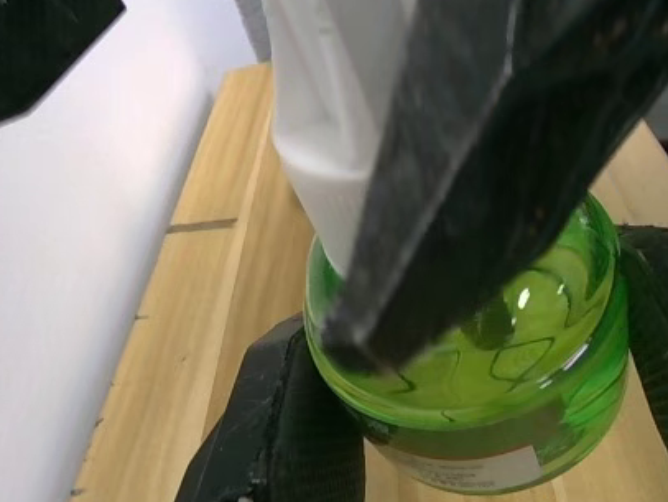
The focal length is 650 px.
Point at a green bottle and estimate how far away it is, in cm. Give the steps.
Position in the image: (468, 348)
Edges: (324, 381), (627, 330)
Apparent size = sqrt((627 - 324)^2 + (381 - 330)^2) = 307 px
Actual size ≈ 3.8 cm
Distance = focal length * actual size / apparent size = 650 * 3.8 / 307 = 8.0 cm
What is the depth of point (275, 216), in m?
0.397
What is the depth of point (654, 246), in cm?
8.3
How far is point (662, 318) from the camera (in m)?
0.071
